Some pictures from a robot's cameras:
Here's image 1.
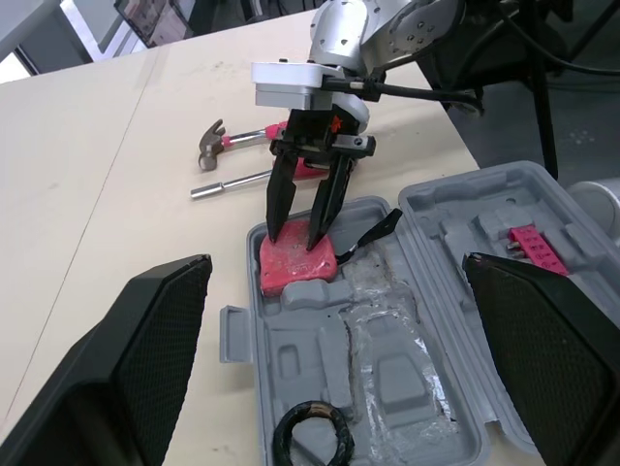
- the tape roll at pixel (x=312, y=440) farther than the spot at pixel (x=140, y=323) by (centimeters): 14.6
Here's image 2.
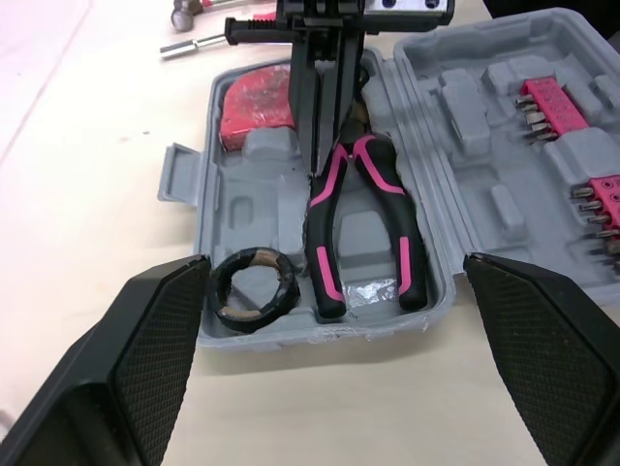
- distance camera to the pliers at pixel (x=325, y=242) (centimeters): 18.4
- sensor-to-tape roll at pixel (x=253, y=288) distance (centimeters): 18.4
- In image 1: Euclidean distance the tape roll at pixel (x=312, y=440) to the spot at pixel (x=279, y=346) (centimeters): 6.2
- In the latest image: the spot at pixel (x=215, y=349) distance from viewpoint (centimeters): 16.3
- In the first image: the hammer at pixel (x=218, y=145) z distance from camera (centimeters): 42.6
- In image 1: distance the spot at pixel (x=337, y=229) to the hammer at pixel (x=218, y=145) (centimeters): 19.5
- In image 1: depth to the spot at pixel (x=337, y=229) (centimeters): 30.9
